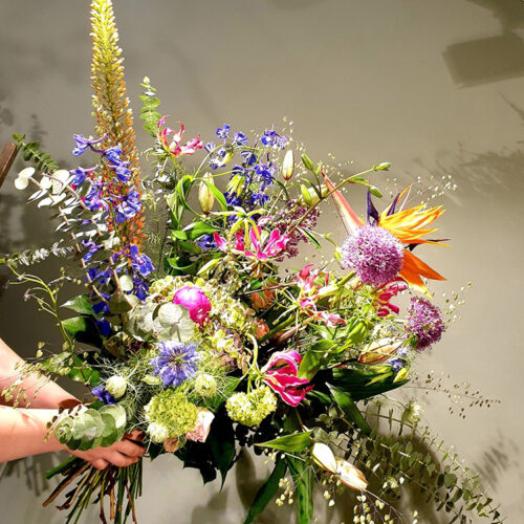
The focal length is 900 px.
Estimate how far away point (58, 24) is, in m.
1.60
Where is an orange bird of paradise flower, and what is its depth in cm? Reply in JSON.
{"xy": [399, 230], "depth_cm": 114.7}
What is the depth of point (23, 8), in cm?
158.5
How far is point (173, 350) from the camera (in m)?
1.09
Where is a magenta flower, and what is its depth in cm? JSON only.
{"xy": [257, 244], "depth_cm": 119.8}
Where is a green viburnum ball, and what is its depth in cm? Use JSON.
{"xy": [172, 413], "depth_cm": 110.5}
